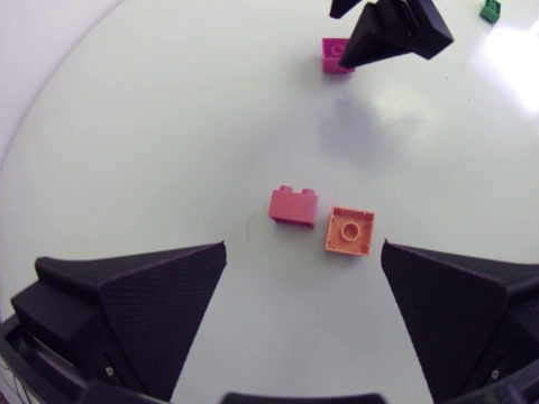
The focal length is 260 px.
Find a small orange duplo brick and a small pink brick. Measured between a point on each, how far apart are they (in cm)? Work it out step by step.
Small orange duplo brick: pixel (349, 235), depth ≈ 17.9 cm
Small pink brick: pixel (334, 44), depth ≈ 22.6 cm
Offset in the image plane ≈ 17.5 cm
Depth offset = 22.6 - 17.9 = 4.7 cm
Straight-line distance = sqrt(offset in the image plane^2 + depth offset^2) = sqrt(17.5^2 + 4.7^2) = 18.1 cm
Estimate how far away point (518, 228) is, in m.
0.183
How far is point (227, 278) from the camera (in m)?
0.189
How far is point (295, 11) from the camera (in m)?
0.268
